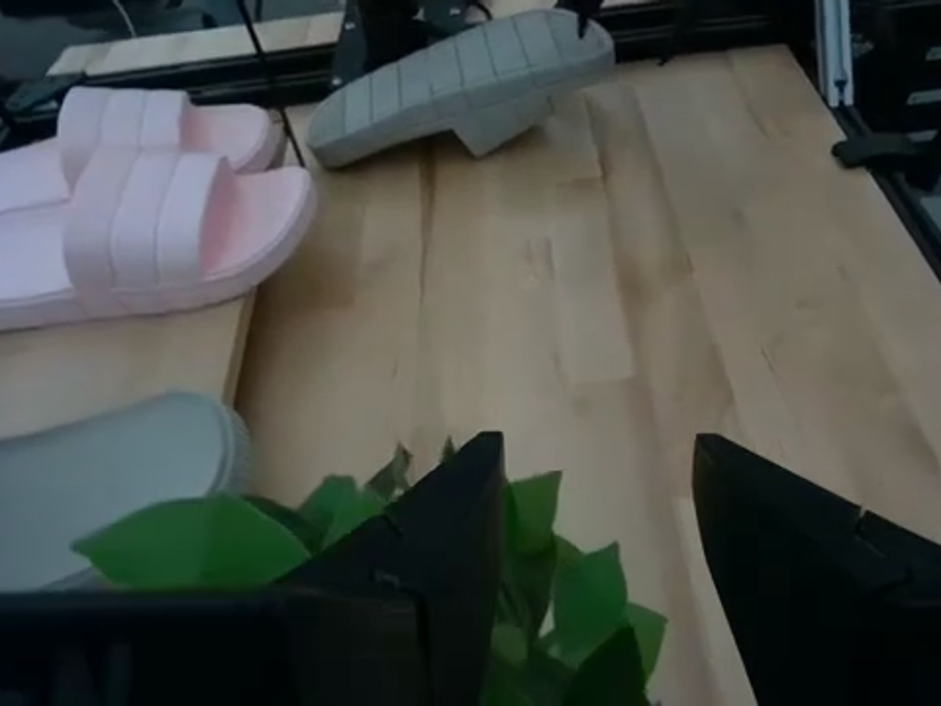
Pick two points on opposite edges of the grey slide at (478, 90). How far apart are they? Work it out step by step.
Actual size ≈ 24.9 cm
Edge pixels: (318, 159), (608, 35)
Size in pixels = sqrt((608 - 318)^2 + (159 - 35)^2) = 315 px
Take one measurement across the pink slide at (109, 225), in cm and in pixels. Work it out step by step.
Actual size ≈ 10.4 cm
Edge pixels: (101, 147), (120, 315)
Size in pixels = sqrt((120 - 101)^2 + (315 - 147)^2) = 169 px
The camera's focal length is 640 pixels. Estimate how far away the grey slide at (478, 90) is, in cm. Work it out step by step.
Distance = focal length * actual size / size in pixels = 640 * 24.9 / 315 = 50.6 cm
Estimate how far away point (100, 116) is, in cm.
41.4
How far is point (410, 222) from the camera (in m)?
0.48
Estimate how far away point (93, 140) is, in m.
0.40
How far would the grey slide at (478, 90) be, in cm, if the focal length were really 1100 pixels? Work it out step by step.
Distance = focal length * actual size / size in pixels = 1100 * 24.9 / 315 = 87.0 cm
